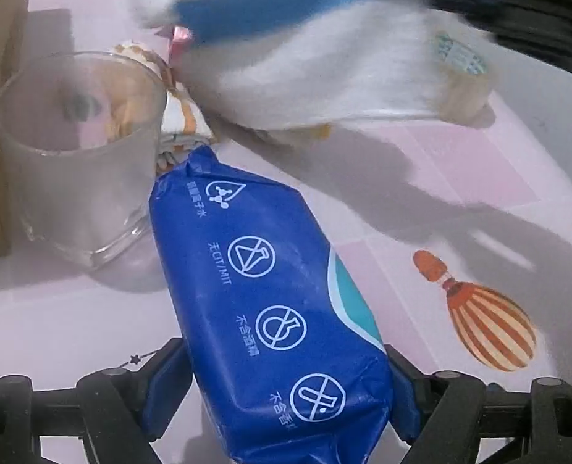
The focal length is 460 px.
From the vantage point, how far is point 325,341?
11.4 centimetres

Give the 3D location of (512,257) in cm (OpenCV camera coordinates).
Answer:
(15.6, 1.7, 29.1)

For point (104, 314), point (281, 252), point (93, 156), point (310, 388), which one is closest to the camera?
point (310, 388)

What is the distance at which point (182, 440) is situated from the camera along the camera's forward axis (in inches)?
6.65

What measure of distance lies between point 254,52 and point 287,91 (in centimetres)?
2.8

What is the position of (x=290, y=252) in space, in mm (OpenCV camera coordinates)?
(1, 6, 131)

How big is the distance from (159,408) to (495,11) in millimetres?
208

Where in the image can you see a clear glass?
[77, 158]

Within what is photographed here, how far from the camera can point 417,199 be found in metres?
0.305

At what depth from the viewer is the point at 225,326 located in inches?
4.53

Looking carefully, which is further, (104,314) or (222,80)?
(222,80)

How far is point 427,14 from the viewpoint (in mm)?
208

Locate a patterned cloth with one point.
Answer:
(176, 115)

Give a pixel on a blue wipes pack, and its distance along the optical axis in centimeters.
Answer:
[269,306], 11.9 centimeters

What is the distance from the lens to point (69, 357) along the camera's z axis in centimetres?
17.8

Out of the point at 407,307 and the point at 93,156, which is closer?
the point at 93,156

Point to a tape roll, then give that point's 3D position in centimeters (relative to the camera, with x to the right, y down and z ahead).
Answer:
[463,84], at (15.1, -12.7, 36.1)

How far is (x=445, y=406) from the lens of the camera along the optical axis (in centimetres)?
8.4

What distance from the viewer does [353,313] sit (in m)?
0.123

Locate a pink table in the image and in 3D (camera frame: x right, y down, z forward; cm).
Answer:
[404, 182], at (8.2, -3.4, 31.2)

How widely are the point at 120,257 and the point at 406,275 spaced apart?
15.5 centimetres

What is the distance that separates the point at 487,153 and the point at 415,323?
209 millimetres
